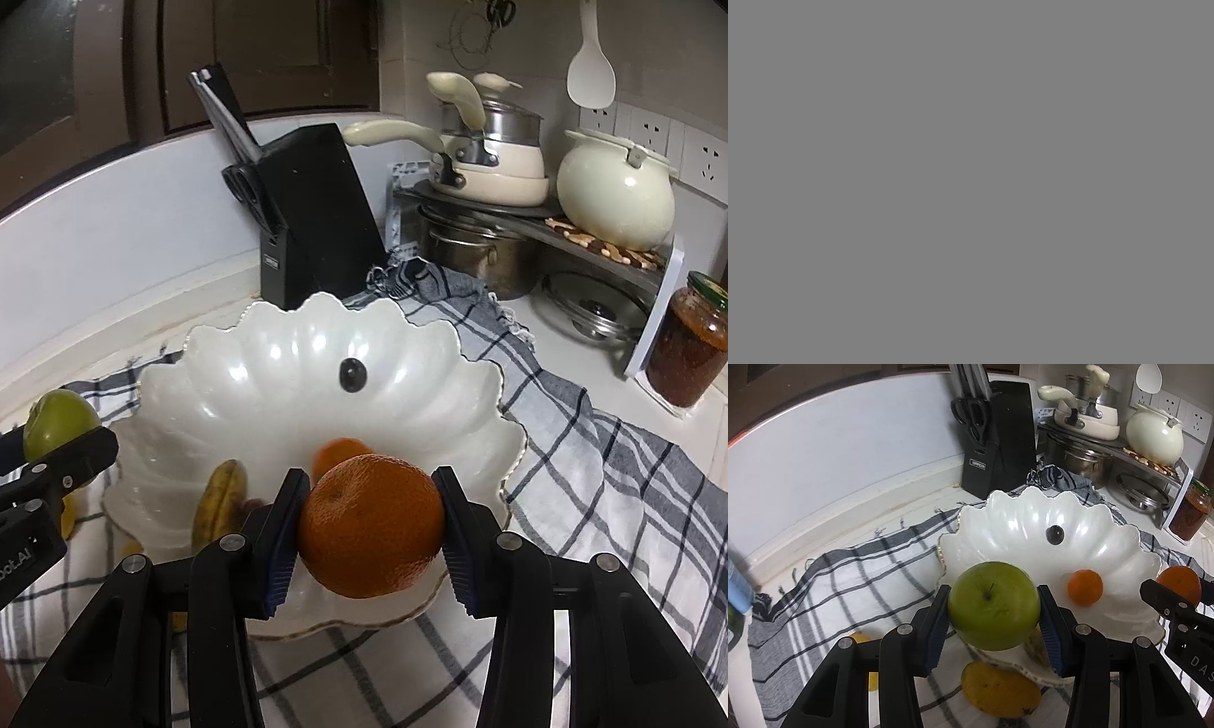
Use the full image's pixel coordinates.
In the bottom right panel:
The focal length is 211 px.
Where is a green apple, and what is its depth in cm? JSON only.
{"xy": [994, 605], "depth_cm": 8.7}
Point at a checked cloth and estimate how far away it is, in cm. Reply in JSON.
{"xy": [858, 570], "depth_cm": 26.3}
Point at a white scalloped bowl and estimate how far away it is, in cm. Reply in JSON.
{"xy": [1012, 522], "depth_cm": 31.6}
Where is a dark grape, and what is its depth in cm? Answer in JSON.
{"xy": [1055, 534], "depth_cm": 31.2}
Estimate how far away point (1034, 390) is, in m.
0.474
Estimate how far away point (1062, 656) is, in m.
0.062
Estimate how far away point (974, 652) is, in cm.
19.9
